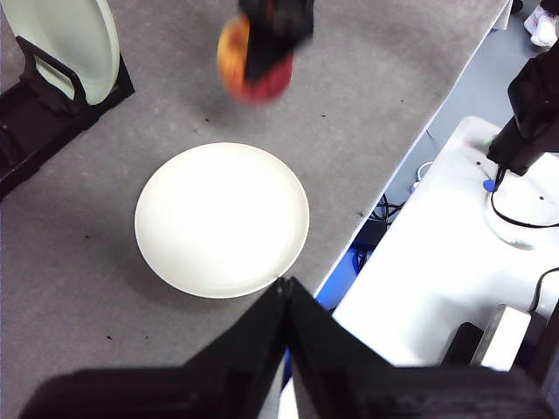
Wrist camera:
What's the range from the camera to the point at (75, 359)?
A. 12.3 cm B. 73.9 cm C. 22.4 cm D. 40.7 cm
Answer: D
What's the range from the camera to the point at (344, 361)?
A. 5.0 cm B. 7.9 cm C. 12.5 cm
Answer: B
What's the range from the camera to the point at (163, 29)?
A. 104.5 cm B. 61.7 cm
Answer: B
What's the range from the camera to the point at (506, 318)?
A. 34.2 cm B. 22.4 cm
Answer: A
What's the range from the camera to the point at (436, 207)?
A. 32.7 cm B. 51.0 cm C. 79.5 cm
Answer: B
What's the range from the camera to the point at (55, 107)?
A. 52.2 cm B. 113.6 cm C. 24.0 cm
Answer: A
